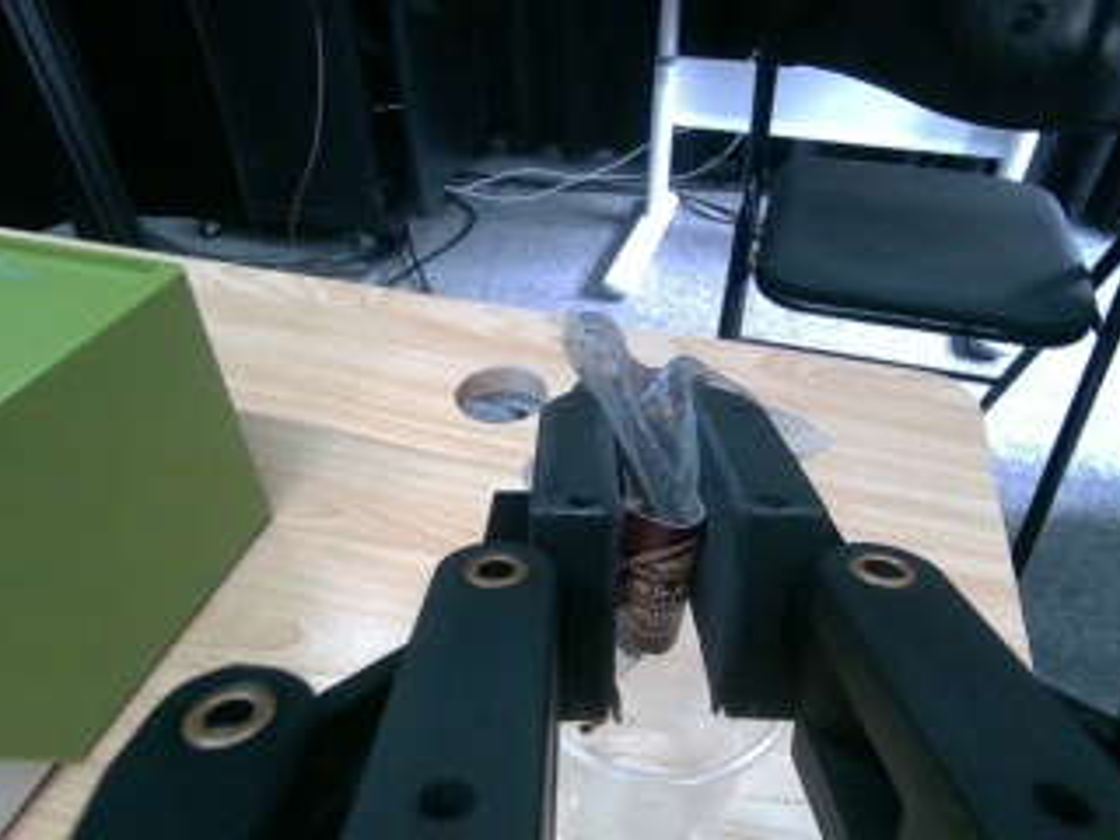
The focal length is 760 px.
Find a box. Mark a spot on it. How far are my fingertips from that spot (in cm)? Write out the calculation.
Where the fingertips would meet: pixel (629, 463), depth ≈ 11.2 cm
Box: pixel (47, 516), depth ≈ 22.6 cm
Forward = object depth - fingertip depth = 22.6 - 11.2 = 11.4 cm
Right of the fingertips ≈ -16.5 cm
Down from the fingertips ≈ 2.3 cm
Straight-line distance = √(forward² + right² + down²) = √(11.4² + (-16.5)² + 2.3²) = 20.2 cm
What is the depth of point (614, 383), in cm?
10.5
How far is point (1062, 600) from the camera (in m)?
1.019
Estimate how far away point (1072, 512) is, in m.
1.140
